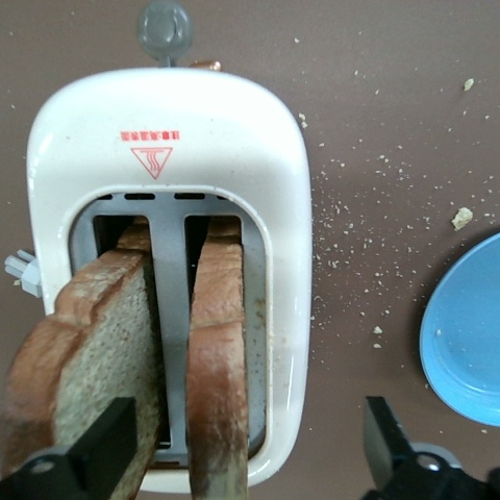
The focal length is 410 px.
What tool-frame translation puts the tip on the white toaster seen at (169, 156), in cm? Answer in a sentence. For the tool tip to get to the white toaster seen at (169, 156), move it 3.4 centimeters left, 10.2 centimeters up and 1.1 centimeters forward.
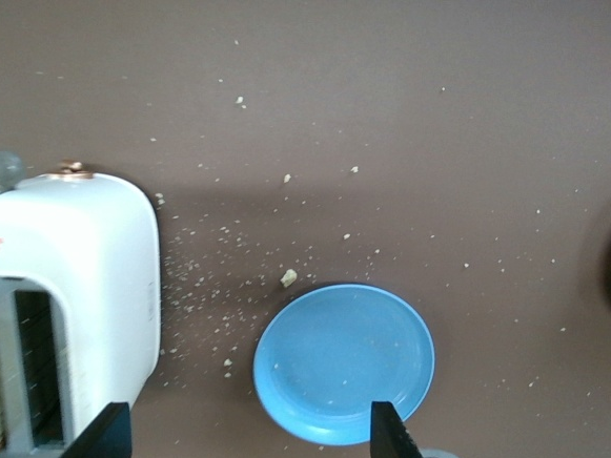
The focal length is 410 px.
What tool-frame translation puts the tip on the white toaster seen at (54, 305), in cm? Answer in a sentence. For the tool tip to get to the white toaster seen at (54, 305), move it 13.9 centimeters left, 2.1 centimeters up and 10.7 centimeters forward.
